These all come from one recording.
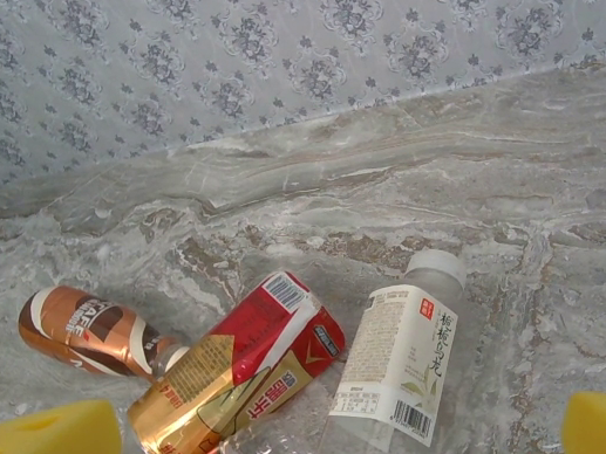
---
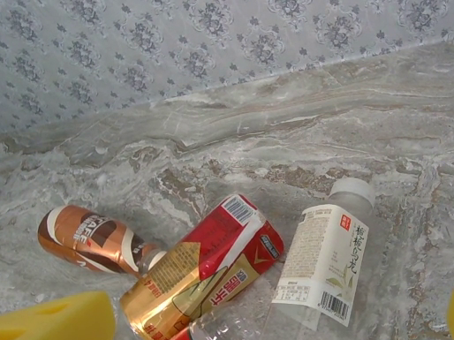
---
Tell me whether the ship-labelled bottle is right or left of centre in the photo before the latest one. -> Left
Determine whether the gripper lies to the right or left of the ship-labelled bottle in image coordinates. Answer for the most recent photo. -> Right
